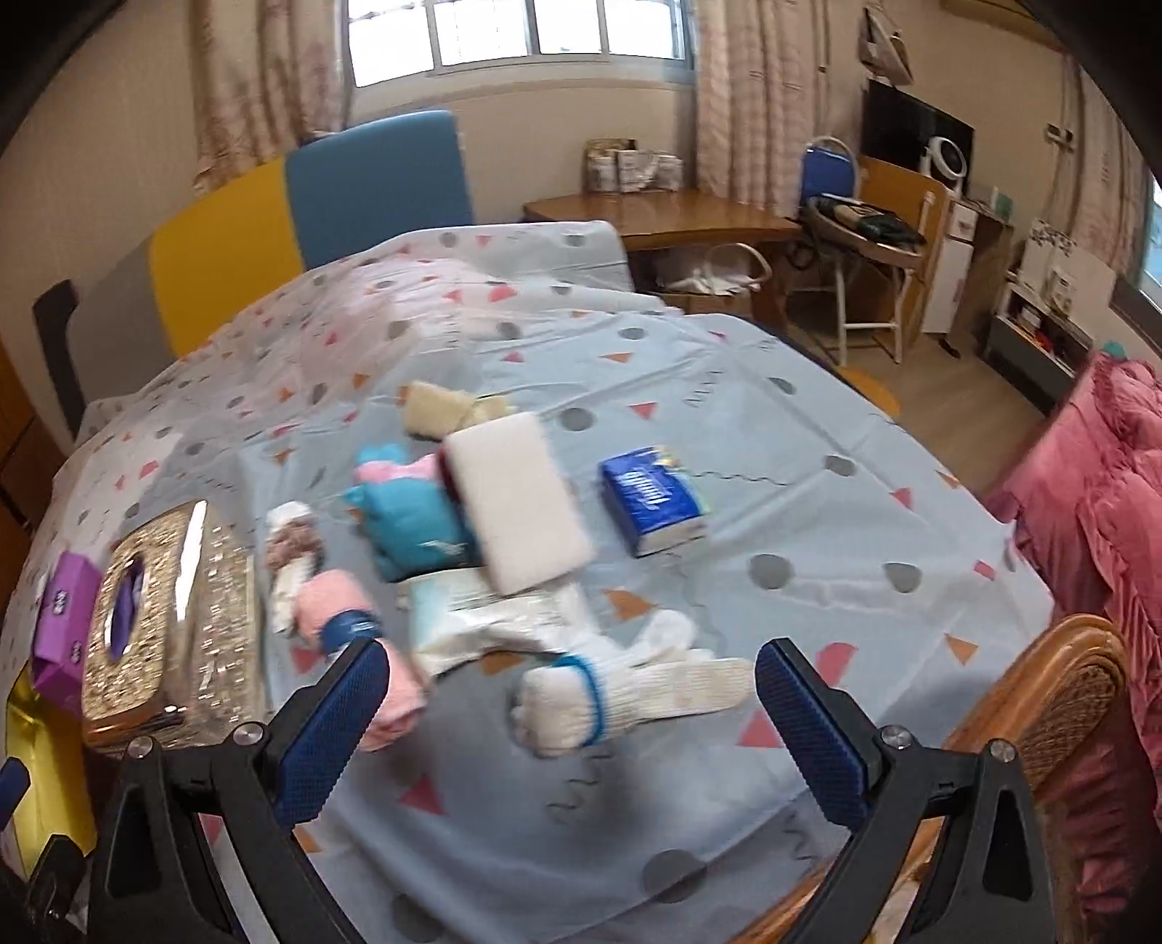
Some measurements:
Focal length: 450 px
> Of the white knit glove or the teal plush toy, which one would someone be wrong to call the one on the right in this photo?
the teal plush toy
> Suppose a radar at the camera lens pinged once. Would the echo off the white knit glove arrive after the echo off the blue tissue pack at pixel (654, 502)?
no
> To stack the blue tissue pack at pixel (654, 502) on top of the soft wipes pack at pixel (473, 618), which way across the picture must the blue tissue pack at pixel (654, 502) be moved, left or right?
left
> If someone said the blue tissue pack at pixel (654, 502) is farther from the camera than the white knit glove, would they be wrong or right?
right
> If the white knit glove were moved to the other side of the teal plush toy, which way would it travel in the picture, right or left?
left
